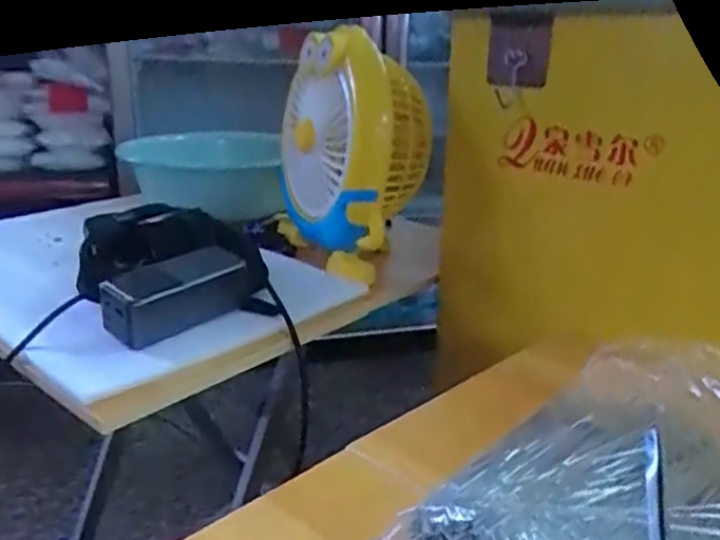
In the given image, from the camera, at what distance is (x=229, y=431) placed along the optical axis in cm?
127.1

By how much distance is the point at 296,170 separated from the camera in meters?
0.792

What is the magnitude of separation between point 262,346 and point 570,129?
33.8cm

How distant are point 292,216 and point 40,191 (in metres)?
0.844

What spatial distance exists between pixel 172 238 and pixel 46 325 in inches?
6.91

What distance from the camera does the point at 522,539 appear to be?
1.069ft

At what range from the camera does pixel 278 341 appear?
64.0 cm

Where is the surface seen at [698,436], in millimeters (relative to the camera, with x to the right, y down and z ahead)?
(201, 99, 407)

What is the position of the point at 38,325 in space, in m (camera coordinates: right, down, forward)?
(-0.287, 0.050, 0.612)

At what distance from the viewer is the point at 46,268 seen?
0.757 metres

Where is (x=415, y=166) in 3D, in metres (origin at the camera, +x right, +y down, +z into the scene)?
(0.061, -0.114, 0.753)

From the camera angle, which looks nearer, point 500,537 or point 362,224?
point 500,537

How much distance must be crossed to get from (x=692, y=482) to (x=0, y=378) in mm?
1290

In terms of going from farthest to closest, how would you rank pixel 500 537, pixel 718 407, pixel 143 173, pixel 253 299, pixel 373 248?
1. pixel 143 173
2. pixel 373 248
3. pixel 253 299
4. pixel 718 407
5. pixel 500 537

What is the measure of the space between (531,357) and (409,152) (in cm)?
26.3

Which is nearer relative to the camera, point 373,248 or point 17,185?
point 373,248

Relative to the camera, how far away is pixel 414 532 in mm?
369

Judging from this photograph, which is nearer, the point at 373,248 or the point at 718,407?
the point at 718,407

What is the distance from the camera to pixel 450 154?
71.0cm

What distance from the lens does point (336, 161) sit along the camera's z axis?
0.715 meters

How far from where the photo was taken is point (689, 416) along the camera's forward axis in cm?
42.4

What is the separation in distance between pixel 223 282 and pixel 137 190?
0.466 meters

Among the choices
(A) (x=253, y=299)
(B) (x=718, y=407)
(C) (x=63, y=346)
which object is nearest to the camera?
(B) (x=718, y=407)
